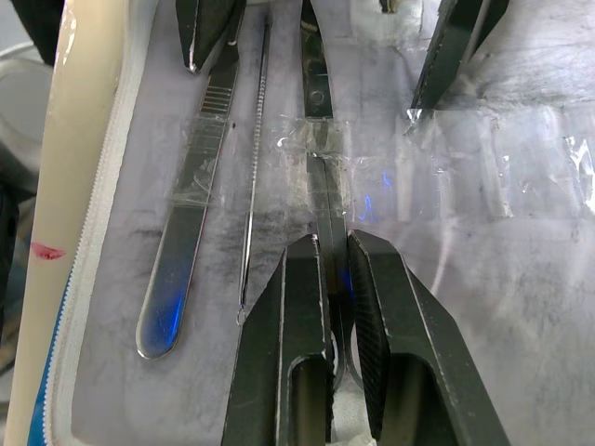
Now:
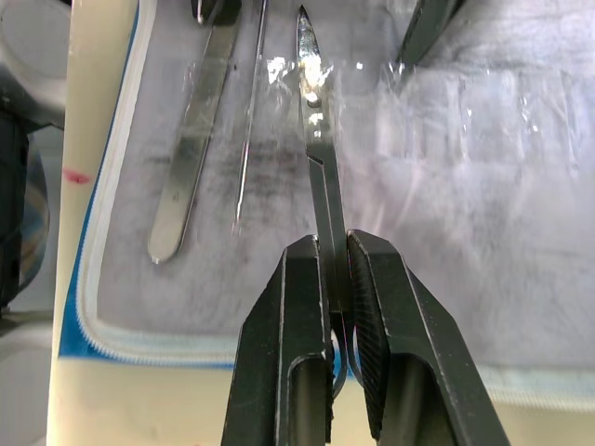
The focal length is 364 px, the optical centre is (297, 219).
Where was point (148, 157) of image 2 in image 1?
[134, 230]
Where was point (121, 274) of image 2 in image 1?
[102, 374]
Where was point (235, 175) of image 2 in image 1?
[238, 250]
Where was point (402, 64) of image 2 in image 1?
[419, 109]
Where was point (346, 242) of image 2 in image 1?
on the gripper
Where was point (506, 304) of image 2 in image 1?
[577, 393]
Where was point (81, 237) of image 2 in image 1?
[57, 328]
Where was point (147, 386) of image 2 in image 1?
out of view
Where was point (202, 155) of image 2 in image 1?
[199, 228]
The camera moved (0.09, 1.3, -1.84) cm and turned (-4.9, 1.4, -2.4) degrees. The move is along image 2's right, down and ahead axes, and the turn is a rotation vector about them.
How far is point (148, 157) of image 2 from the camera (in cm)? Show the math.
In image 1: (134, 230)
Lens distortion: small
With the camera's turn undone = (134, 230) rotated by (4.9, -1.4, 2.4) degrees = (123, 192)
Disparity in y = 192 − 157 = 35 px
Pixels from centre = 192 − 219 = -27 px
Depth = (focal length × move down − pixels from centre × move ahead) / disparity = (364 × 1.3 − (-27) × (-1.84)) / 35 = (473.2 − 49.68) / 35 = 423.52 / 35 = 12.1 cm
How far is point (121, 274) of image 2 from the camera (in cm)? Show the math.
In image 1: (102, 374)
Lens distortion: small
With the camera's turn undone = (102, 374) rotated by (4.9, -1.4, 2.4) degrees = (91, 332)
Disparity in y = 332 − 274 = 58 px
Pixels from centre = 332 − 219 = 113 px
Depth = (focal length × move down − pixels from centre × move ahead) / disparity = (364 × 1.3 − 113 × (-1.84)) / 58 = (473.2 − (-207.92)) / 58 = 681.12 / 58 = 11.7 cm
